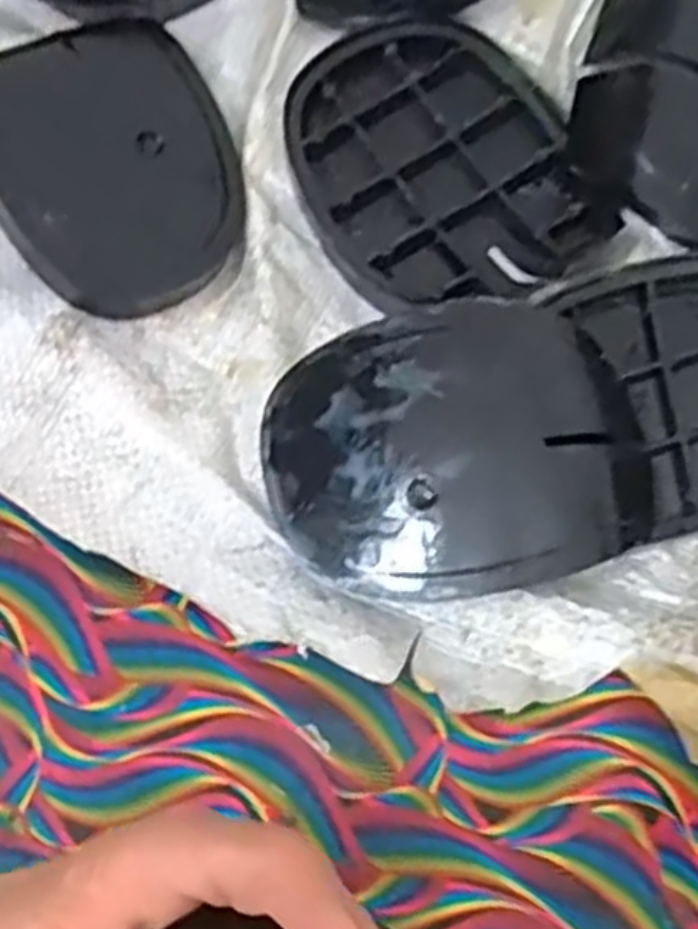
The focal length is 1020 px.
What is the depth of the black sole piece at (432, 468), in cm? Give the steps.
Opposite edges: (259, 459), (649, 461)
Real size ~ 12.4 cm
Size in pixels = sqrt((649 - 259)**2 + (461 - 459)**2) = 390 px
Distance = focal length * real size / size in pixels = 1020 * 12.4 / 390 = 32.4 cm
